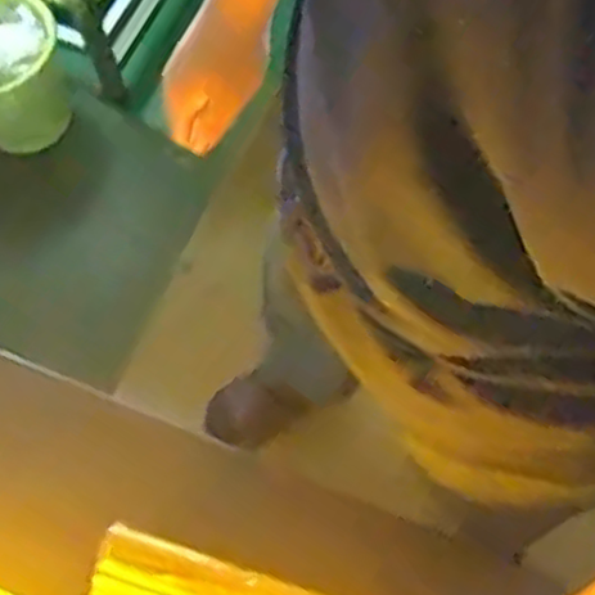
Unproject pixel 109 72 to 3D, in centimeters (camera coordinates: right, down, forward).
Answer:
(-38.8, -46.2, 189.3)

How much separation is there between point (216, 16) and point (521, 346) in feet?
1.21

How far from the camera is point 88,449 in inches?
54.87

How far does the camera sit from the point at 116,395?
4.749 ft

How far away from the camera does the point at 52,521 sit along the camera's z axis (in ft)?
4.37

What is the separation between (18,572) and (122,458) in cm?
23.7

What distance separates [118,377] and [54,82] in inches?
29.30

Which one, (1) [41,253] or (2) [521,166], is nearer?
(2) [521,166]

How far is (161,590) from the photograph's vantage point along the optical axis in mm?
720

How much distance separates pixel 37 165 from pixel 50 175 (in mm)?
36

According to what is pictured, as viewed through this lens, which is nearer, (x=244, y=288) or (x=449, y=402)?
(x=449, y=402)

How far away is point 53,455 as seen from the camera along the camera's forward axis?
136.7cm

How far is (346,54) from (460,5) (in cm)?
7.3

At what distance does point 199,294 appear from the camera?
5.043 feet

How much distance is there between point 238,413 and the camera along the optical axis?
4.363 feet

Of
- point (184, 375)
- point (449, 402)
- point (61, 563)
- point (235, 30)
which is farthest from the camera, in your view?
point (184, 375)

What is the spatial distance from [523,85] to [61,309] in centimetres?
160.8

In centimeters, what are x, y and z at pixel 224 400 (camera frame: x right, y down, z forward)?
(-11.6, 16.4, 136.9)

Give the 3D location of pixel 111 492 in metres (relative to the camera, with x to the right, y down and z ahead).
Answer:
(-0.299, 0.314, 1.384)

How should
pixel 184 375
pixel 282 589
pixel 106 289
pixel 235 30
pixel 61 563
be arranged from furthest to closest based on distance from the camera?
pixel 106 289 → pixel 184 375 → pixel 61 563 → pixel 282 589 → pixel 235 30

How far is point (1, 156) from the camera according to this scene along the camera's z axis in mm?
1904

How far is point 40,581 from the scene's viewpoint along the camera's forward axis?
1288mm

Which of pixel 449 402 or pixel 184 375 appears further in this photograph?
pixel 184 375
